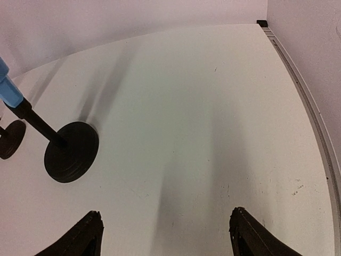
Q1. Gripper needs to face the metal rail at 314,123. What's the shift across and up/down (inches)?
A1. 8.8 to the right, 0.0 up

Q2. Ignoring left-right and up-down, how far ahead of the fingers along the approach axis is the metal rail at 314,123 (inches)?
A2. 5.1

